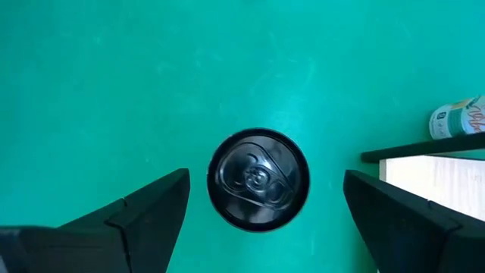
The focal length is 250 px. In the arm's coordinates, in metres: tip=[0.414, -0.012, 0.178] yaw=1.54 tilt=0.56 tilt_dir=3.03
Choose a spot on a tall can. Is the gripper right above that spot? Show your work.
Tall can: pixel (457, 120)
Going straight down, the gripper lands at: (262, 181)
Gap right in the picture ≈ 0.227 m
Gap up in the picture ≈ 0.068 m
Picture right, in the arm's axes = (cos(yaw), sin(yaw)) = (cos(1.54), sin(1.54)) = (0.031, 1.000)
Picture up, in the arm's axes = (-sin(yaw), cos(yaw)) = (-1.000, 0.031)
Move = gap right × picture right + gap up × picture up = 0.227 × (0.031, 1.000) + 0.068 × (-1.000, 0.031) = (-0.061, 0.229) m
New position = tip + move = (0.414, -0.012) + (-0.061, 0.229) = (0.353, 0.217) m
Length of the move = √((-0.061)² + 0.229²) = 0.237 m
Lined up (within 0.02 m)? 0.237 ≥ 0.02, so no
